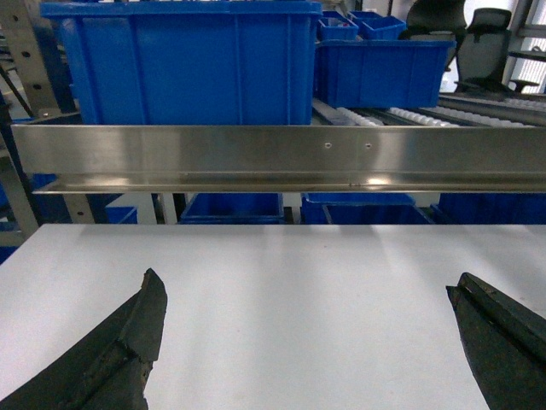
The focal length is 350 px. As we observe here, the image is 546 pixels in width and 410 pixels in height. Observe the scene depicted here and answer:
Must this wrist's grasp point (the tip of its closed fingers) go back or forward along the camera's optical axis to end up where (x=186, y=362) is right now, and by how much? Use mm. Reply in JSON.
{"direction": "forward", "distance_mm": 265}

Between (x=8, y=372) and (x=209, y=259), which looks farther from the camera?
(x=209, y=259)

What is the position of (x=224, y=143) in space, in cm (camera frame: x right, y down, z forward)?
(-8.1, -9.5, 48.3)

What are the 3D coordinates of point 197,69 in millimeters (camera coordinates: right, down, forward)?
(-114, -189, 457)

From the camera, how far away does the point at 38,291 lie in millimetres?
451

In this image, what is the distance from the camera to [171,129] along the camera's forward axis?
471mm

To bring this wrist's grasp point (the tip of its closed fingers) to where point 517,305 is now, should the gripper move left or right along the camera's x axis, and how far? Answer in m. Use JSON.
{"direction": "right", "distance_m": 0.049}

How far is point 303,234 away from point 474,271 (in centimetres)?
26.2

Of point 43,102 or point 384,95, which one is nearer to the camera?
point 43,102

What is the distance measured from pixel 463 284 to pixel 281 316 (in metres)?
0.341

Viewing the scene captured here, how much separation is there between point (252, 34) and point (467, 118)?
0.652m

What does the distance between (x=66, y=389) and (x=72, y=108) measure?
2.233 ft

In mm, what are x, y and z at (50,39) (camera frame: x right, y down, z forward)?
(-375, -277, 552)

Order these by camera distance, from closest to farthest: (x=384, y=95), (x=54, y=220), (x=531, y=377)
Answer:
(x=531, y=377) < (x=54, y=220) < (x=384, y=95)

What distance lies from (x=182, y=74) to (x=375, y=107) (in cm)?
66.8

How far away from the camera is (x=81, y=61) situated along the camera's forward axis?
45.1 centimetres

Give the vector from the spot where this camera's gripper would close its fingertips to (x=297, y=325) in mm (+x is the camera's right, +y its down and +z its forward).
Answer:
(9, 114, 311)

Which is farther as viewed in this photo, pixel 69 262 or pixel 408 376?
pixel 69 262

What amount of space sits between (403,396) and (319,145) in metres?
0.323

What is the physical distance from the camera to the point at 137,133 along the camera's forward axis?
0.474m

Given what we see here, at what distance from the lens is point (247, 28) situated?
436mm

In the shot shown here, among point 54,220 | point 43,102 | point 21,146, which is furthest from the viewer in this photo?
point 54,220

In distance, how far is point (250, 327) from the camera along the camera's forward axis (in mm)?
409

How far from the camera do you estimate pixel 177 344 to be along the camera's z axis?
15.17 inches

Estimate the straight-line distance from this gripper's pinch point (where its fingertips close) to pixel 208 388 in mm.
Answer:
298

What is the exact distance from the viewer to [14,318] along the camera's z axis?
1.355 feet

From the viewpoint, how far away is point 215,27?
1.426 ft
